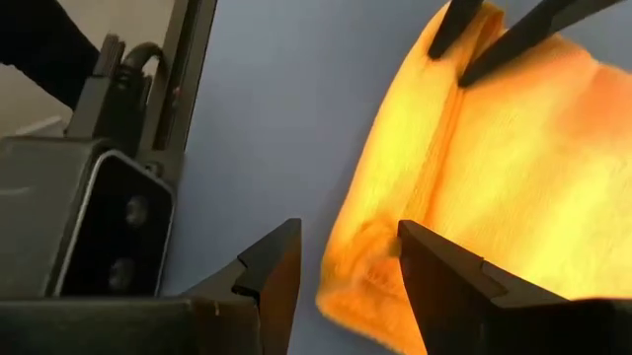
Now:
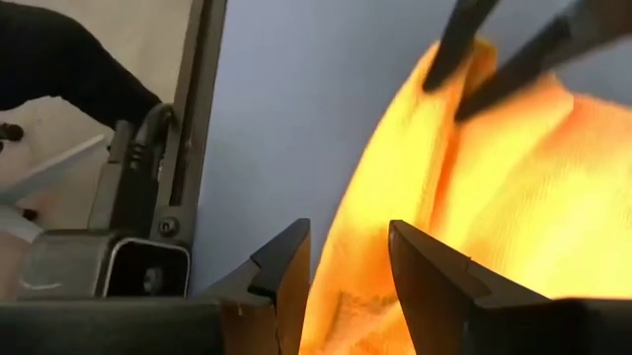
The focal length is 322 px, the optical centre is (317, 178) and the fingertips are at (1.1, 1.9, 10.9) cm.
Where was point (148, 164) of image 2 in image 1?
[137, 90]
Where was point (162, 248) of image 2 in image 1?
[148, 178]
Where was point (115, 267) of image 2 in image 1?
[97, 182]
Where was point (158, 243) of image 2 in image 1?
[143, 172]
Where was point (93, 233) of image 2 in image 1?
[73, 139]
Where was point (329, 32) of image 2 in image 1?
out of view
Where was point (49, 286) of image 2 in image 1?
[16, 191]
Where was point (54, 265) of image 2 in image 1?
[24, 171]
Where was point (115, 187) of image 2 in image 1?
[101, 100]
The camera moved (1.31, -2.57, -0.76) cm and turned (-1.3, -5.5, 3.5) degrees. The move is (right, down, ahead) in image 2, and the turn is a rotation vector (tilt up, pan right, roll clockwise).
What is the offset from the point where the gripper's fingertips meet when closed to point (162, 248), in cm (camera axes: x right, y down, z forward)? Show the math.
Same point in image 1: (148, 178)
Lens distortion: small
Corrected for the turn = (148, 178) rotated by (1.3, 5.5, -3.5) degrees = (186, 180)
Parallax in y = 180 − 248 = -68 px
Pixels from centre = 180 − 178 = 2 px
Depth = (focal length × move down − pixels from centre × move ahead) ÷ parallax = (322 × (-2.57) − 2 × (-0.76)) ÷ (-68) = (-827.54 − (-1.52)) ÷ (-68) = -826.02 ÷ (-68) = 12.1 cm
Right of the camera = (x − centre x) × depth ÷ focal length = (162 − 317) × 12.1 ÷ 322 = -5.8 cm
Down from the camera = (y − centre y) × depth ÷ focal length = (248 − 178) × 12.1 ÷ 322 = 2.6 cm
Offset = (right, down, depth) − fingertips = (-5.8, 2.6, 12.1) − (1.1, 1.9, 10.9) = (-6.9, 0.7, 1.2) cm
Between the fingers? no
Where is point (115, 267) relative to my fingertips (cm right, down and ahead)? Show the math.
Same point in image 1: (97, 182)
Lens distortion: small
Corrected for the turn = (97, 182) rotated by (1.3, 5.5, -3.5) degrees = (140, 186)
Parallax in y = 186 − 267 = -81 px
Pixels from centre = 186 − 178 = 8 px
Depth = (focal length × move down − pixels from centre × move ahead) ÷ parallax = (322 × (-2.57) − 8 × (-0.76)) ÷ (-81) = (-827.54 − (-6.08)) ÷ (-81) = -821.46 ÷ (-81) = 10.1 cm
Right of the camera ≈ -6.5 cm
Down from the camera ≈ 2.8 cm
Offset = (right, down, depth) − fingertips = (-6.5, 2.8, 10.1) − (1.1, 1.9, 10.9) = (-7.6, 0.9, -0.8) cm
Between the fingers? no
